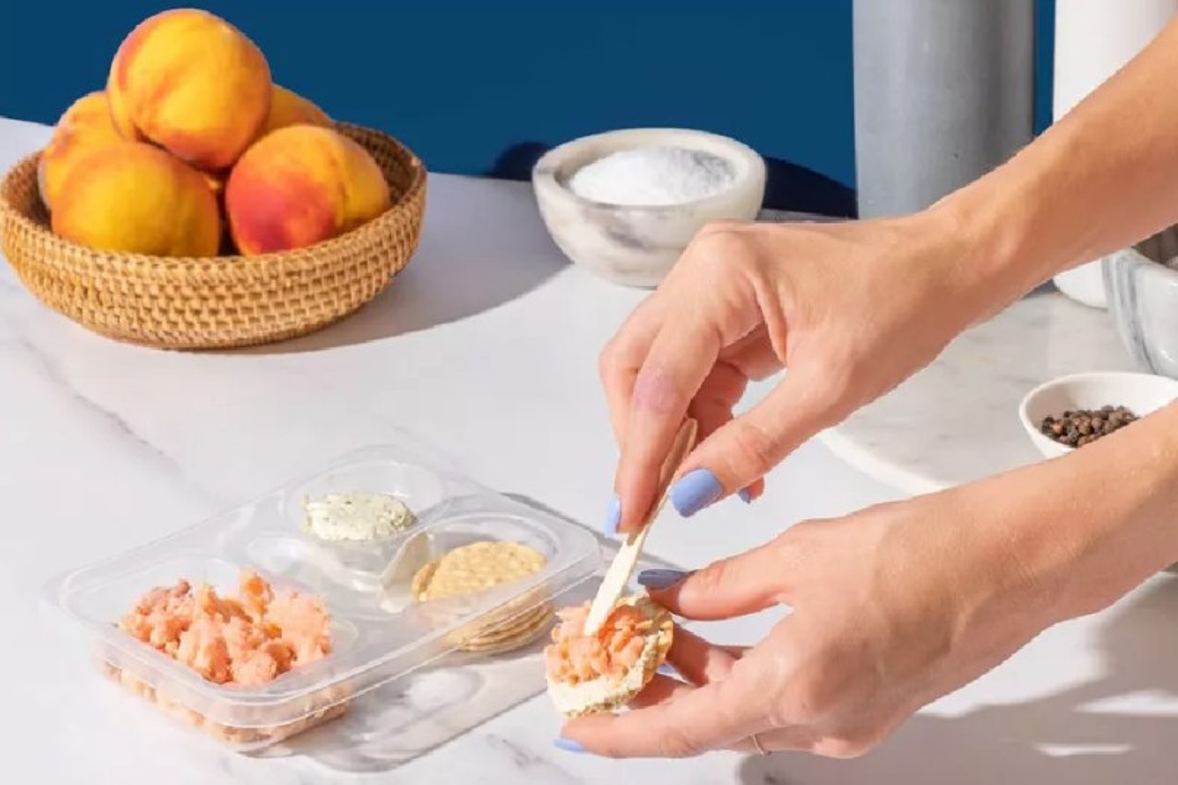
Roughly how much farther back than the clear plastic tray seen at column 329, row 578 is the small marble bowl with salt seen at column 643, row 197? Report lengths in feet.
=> 0.8 feet.
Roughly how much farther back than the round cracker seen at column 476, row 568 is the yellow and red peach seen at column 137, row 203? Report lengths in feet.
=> 0.6 feet.
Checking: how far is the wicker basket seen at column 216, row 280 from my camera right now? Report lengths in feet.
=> About 4.1 feet.
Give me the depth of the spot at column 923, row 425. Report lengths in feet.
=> 3.9 feet.
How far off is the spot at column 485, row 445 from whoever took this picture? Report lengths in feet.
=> Its depth is about 3.9 feet.
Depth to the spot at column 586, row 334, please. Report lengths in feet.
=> It's about 4.3 feet away.
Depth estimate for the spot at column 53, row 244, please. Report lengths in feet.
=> 4.1 feet from the camera.
